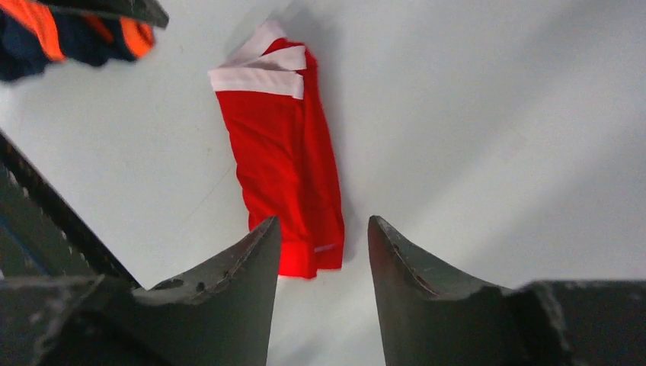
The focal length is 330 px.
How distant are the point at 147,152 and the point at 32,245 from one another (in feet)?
0.727

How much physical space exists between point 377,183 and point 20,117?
436mm

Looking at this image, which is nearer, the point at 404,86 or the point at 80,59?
the point at 404,86

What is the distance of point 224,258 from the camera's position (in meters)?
0.095

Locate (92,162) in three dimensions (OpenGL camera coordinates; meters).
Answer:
(-0.271, 0.026, -0.377)

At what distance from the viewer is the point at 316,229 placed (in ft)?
0.949

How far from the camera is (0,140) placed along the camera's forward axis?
0.409 meters

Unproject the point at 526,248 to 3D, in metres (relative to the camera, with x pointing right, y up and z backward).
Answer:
(0.170, -0.054, -0.274)

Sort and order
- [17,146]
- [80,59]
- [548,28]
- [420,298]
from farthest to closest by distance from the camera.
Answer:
[17,146] → [80,59] → [548,28] → [420,298]

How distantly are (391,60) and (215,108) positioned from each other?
0.582ft

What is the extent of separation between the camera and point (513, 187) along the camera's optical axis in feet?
0.888

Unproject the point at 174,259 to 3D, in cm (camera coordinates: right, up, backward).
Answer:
(-17.0, -8.4, -36.7)

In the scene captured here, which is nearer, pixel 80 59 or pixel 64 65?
pixel 80 59

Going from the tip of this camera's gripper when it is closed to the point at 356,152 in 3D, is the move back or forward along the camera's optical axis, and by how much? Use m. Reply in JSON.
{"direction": "forward", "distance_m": 0.150}

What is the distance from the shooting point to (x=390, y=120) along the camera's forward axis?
288 mm

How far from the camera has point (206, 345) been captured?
0.197 feet

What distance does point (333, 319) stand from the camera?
328 millimetres

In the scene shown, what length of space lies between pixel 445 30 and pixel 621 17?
0.396 ft

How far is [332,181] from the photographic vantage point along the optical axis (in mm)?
295

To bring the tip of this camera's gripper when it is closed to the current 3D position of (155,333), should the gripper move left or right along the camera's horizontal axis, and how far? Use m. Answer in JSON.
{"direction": "left", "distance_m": 0.024}

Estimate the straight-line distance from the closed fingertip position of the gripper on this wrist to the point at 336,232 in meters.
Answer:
0.145

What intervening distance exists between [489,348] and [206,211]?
33.5 cm

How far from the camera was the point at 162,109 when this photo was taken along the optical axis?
0.344 metres

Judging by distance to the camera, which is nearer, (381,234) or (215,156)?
(381,234)

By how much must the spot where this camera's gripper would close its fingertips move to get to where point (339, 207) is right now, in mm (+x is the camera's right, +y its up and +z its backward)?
(13, -4, -152)

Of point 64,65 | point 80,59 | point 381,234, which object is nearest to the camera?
point 381,234

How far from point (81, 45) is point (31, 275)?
1.004 ft
